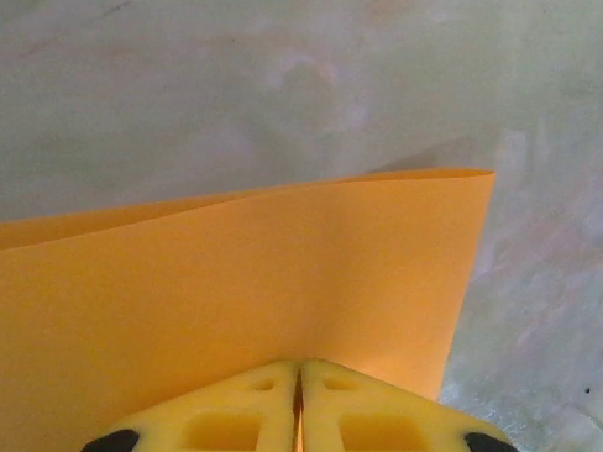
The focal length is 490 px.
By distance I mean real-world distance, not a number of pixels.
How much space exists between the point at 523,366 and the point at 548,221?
2.08 inches

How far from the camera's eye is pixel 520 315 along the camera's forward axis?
0.479 feet

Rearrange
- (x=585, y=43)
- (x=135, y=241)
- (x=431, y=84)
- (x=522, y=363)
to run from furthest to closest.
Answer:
1. (x=522, y=363)
2. (x=585, y=43)
3. (x=431, y=84)
4. (x=135, y=241)

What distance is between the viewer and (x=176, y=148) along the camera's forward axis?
0.211ft

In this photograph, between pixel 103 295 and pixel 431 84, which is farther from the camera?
pixel 431 84

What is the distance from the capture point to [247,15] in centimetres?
6.4

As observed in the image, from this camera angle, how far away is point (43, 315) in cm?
6.2

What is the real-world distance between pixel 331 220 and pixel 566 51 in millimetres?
74

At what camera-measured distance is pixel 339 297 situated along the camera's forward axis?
0.092 meters

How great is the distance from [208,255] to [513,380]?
128mm

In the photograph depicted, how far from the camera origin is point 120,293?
67mm

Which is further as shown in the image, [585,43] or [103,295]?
[585,43]

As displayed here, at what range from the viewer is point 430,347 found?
0.117 m

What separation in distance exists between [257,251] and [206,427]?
27 mm

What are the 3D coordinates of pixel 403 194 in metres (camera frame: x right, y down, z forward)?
(0.019, -0.006, 0.092)

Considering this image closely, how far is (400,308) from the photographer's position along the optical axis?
105 millimetres

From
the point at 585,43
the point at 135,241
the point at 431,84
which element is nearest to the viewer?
the point at 135,241

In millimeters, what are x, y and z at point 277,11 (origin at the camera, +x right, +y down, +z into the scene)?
(-3, -30, 66)

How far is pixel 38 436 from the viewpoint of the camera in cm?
6.8

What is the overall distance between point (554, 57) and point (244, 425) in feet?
0.334

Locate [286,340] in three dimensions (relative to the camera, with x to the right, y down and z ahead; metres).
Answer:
(-0.003, 0.021, 0.089)

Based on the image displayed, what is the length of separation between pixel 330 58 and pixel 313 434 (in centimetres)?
5.4
